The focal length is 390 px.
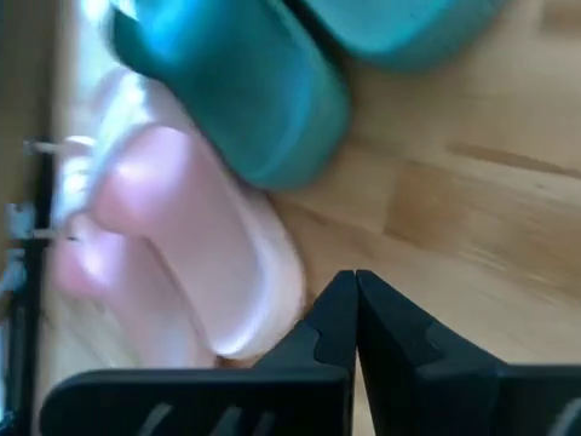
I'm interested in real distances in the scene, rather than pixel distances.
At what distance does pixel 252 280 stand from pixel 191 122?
0.101m

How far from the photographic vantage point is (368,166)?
7.58 inches

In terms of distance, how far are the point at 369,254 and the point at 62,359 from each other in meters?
0.468

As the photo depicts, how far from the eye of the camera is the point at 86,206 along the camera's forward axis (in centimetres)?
26.2

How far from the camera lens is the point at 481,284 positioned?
0.156m

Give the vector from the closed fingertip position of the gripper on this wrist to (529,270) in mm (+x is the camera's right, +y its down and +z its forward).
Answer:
(73, 2, 36)

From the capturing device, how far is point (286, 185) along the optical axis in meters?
0.200

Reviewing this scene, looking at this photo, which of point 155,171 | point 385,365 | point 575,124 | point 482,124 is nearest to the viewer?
point 385,365

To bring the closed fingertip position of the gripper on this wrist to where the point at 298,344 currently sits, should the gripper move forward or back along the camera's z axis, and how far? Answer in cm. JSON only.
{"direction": "back", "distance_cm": 4.3}

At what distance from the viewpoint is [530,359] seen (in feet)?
0.472

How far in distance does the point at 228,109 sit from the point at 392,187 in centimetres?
10.1

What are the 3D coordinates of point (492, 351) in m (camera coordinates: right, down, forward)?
(0.082, 0.055, 0.154)

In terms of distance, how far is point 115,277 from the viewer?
32.8 cm

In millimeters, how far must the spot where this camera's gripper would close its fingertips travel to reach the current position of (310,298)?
116

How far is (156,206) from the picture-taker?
0.916 ft

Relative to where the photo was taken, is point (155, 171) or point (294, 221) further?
point (155, 171)

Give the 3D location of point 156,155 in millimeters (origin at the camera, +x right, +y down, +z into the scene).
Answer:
(-93, -44, 284)

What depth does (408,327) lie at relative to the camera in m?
0.070

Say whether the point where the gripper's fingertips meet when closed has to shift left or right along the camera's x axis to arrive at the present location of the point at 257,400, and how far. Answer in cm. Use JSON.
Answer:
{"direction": "left", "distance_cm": 2.2}

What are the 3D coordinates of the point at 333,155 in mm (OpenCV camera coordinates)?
(23, -33, 207)

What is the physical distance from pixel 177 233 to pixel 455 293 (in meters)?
0.176

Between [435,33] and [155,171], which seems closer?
[435,33]

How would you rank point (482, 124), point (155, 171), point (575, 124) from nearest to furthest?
point (575, 124) < point (482, 124) < point (155, 171)

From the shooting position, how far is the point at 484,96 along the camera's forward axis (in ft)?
0.503

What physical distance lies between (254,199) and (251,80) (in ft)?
0.212

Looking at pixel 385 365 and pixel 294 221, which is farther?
pixel 294 221

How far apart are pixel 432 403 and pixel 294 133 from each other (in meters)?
0.145
